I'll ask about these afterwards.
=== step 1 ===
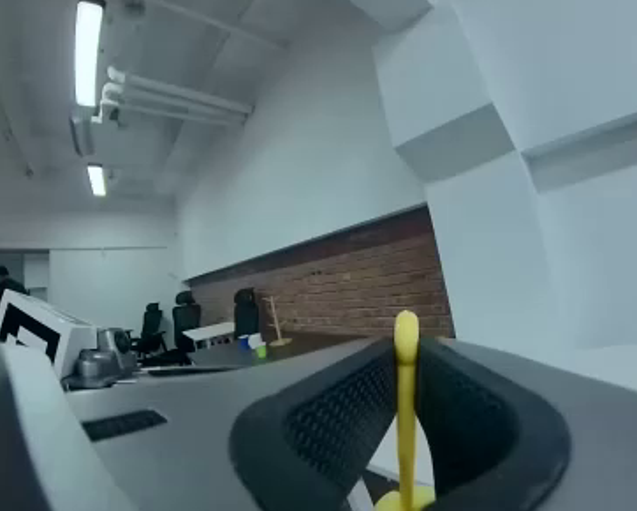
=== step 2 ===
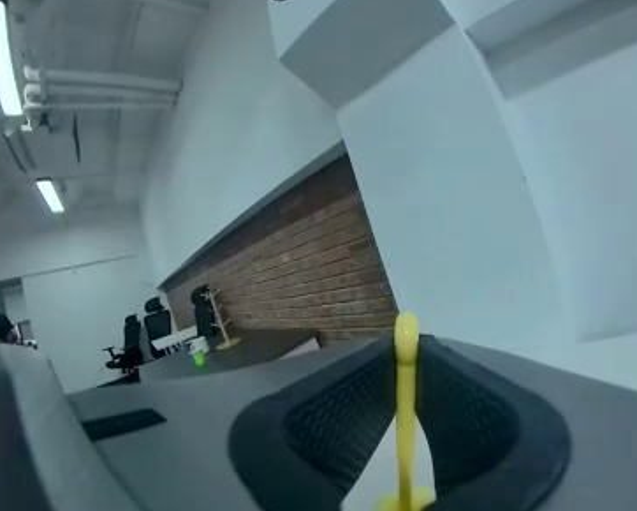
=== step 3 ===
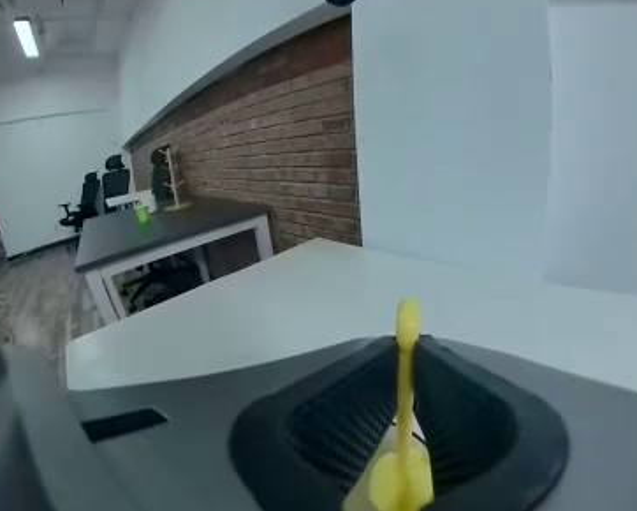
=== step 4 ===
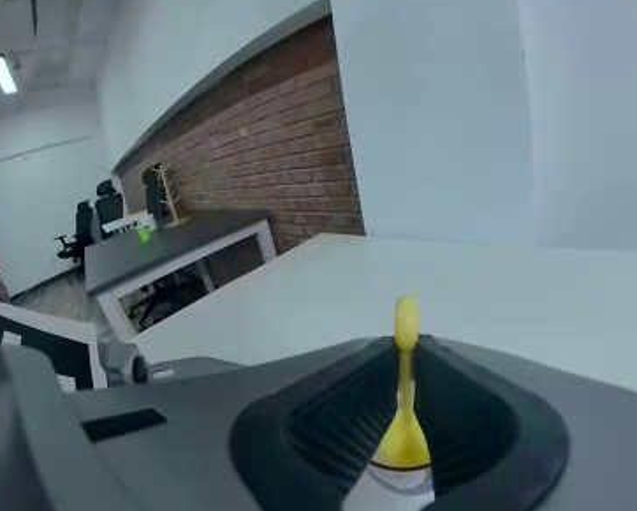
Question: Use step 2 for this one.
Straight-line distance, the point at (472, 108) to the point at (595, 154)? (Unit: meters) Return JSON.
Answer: {"value_m": 0.3}

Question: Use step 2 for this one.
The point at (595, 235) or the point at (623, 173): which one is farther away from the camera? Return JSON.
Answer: {"value": "point at (595, 235)"}

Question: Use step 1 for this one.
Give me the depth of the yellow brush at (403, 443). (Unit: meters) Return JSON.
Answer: {"value_m": 0.1}

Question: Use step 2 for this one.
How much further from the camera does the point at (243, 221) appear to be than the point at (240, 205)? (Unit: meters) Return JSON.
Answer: {"value_m": 0.2}

